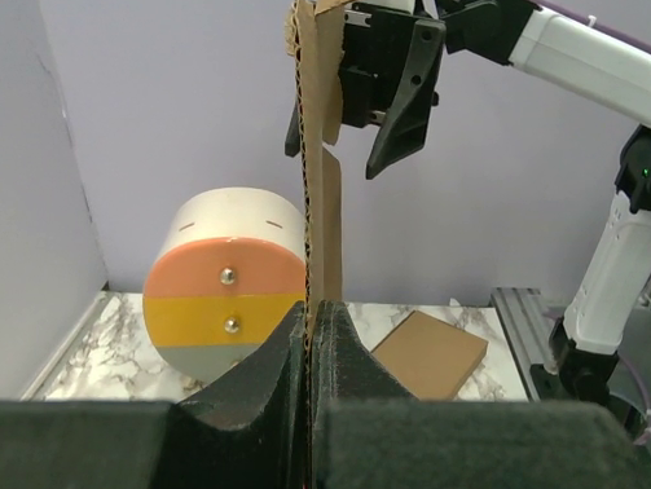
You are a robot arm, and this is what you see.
Estimate the camera's range to the spot at (x=150, y=16). [cm]

75.5

How far off is the spot at (x=517, y=228) from whoever took this picture in cm?

89.5

Can you estimate how far the spot at (x=517, y=228) is from the spot at (x=359, y=370) in cm?

87.3

Using depth, how far is the spot at (x=139, y=252) from the spot at (x=646, y=38) in cm?

92.2

From the camera, how far is the spot at (x=139, y=252) in cm?

96.7

how far away is the spot at (x=119, y=246) from the camera in this shot
[cm]

96.2

From where this photo was taken, how far away is the spot at (x=49, y=3) in cm?

75.3

